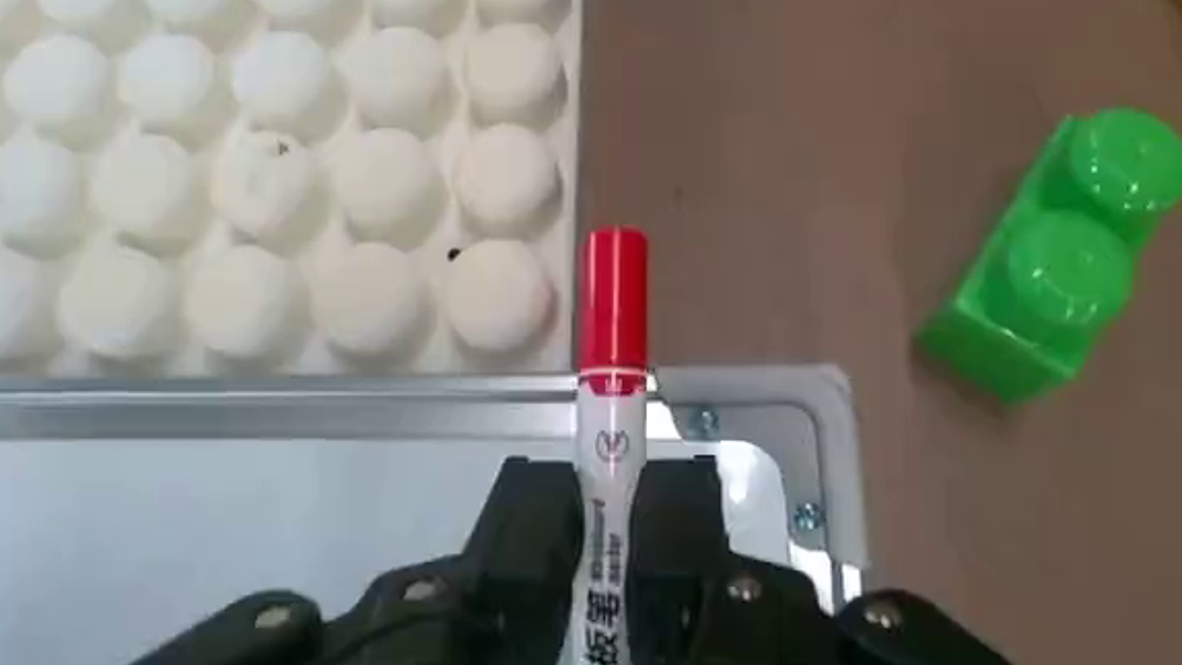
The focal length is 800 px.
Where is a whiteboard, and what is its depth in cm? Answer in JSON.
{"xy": [241, 488], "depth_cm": 18.5}
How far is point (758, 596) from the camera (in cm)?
10.1
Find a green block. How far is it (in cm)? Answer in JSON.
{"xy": [1059, 254], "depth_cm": 16.9}
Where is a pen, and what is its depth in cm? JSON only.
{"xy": [612, 425], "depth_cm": 13.5}
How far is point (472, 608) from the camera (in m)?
0.104
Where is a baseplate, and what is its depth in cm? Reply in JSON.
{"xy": [262, 161], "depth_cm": 20.1}
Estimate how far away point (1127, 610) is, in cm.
19.4
